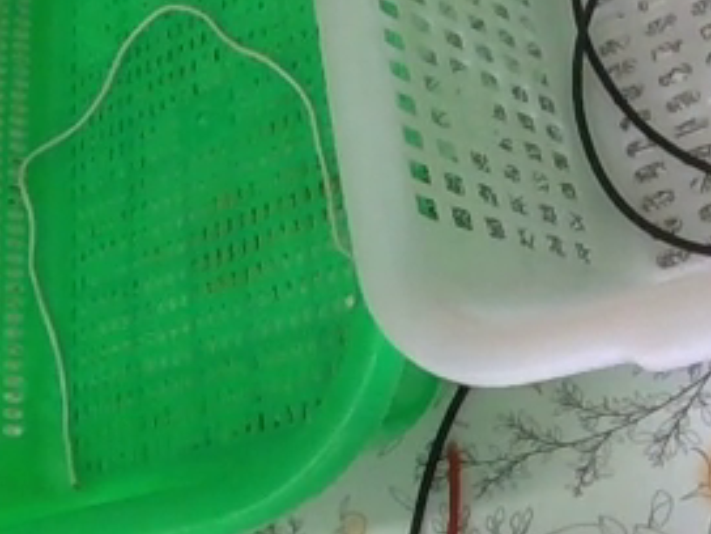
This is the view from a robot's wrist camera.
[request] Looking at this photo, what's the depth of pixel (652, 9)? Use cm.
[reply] 33.6
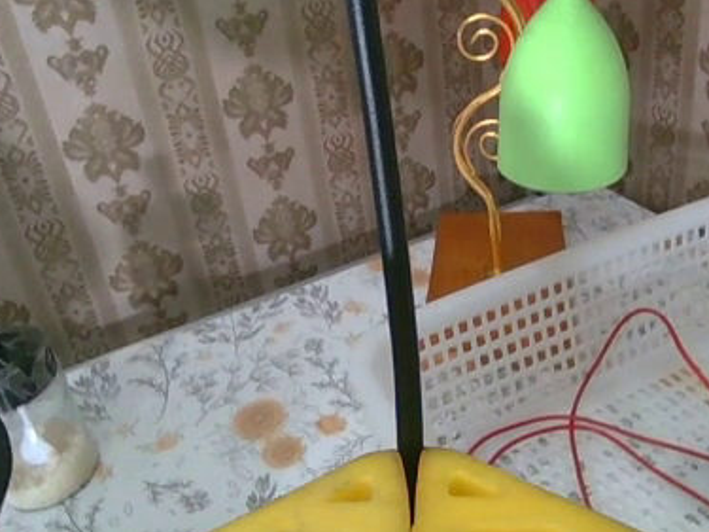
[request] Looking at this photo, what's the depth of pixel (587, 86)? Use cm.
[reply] 40.3
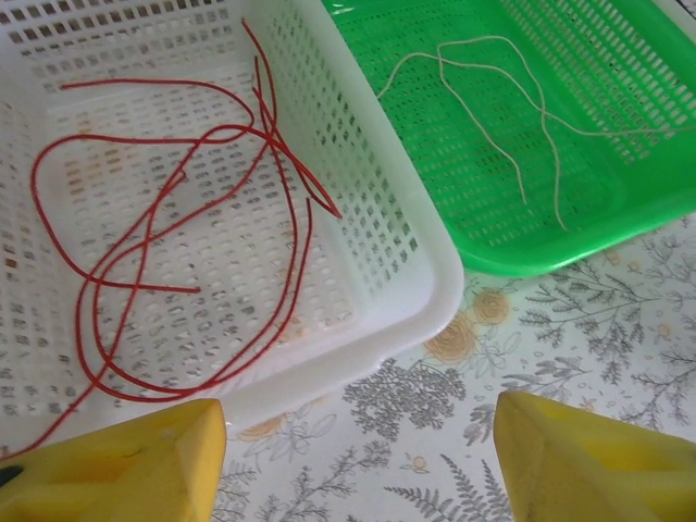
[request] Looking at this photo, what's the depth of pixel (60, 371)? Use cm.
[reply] 26.0
